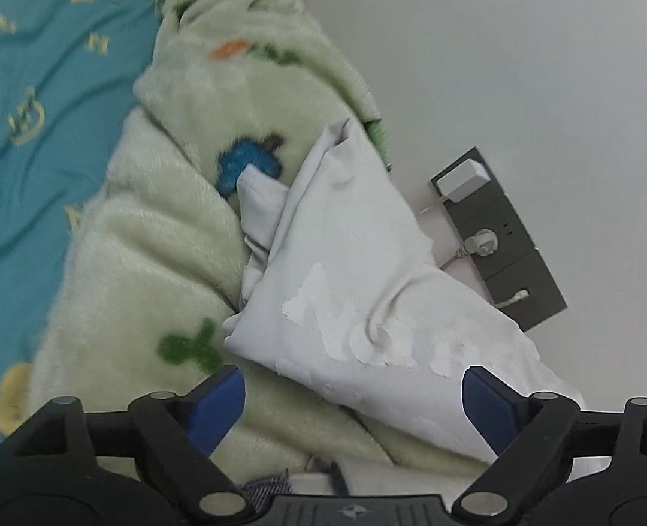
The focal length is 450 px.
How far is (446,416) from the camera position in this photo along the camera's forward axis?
0.266m

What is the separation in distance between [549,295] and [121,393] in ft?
1.461

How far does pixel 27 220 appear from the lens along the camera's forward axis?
38.6 centimetres

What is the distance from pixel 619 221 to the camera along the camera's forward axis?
0.416 m

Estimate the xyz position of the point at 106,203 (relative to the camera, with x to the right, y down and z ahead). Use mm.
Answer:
(-155, -43, 292)

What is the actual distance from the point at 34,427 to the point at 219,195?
260 millimetres

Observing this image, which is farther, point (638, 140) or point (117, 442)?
point (638, 140)

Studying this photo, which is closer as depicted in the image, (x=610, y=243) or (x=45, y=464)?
(x=45, y=464)

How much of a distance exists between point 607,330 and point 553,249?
0.113 m

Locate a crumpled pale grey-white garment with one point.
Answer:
(351, 292)

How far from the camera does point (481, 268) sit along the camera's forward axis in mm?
527

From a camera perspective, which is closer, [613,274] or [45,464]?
[45,464]

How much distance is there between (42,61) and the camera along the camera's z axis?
0.503 metres

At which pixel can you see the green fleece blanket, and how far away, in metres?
(158, 233), 0.286 metres

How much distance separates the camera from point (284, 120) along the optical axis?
1.201 feet

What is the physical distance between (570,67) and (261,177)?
41.8 cm

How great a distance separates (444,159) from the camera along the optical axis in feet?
1.907

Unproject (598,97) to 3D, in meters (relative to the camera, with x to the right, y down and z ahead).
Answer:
(0.324, -0.201, 0.436)

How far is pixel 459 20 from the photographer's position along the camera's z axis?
1.896ft
